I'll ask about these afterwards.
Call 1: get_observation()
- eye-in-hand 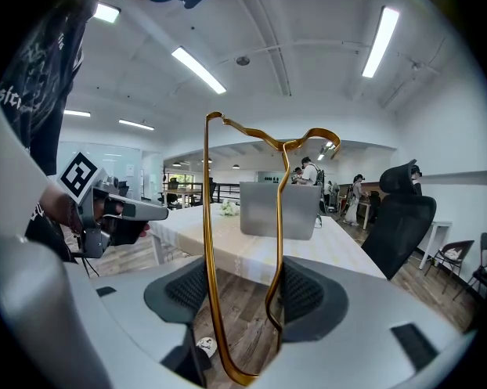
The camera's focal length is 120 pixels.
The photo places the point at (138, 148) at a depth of 4.22 metres.
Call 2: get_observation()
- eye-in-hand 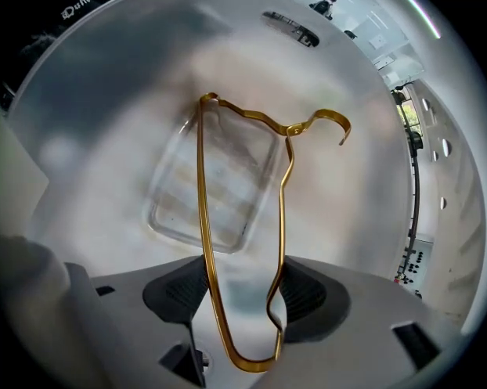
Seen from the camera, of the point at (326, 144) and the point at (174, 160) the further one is the point at (326, 144).
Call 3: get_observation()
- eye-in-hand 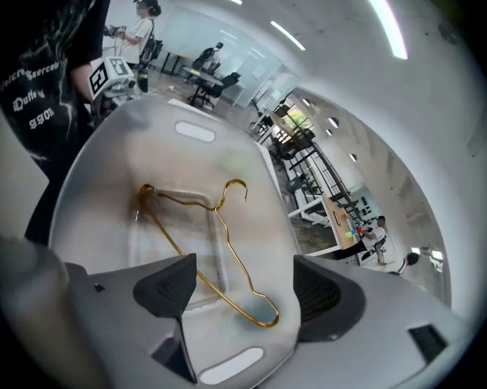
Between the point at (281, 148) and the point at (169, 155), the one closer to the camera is the point at (169, 155).
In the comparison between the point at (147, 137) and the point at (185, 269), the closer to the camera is the point at (185, 269).
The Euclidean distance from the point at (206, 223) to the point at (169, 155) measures 0.20 metres.
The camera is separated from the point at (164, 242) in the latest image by 0.23 metres.
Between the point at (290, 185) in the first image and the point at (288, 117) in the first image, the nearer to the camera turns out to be the point at (290, 185) in the first image.
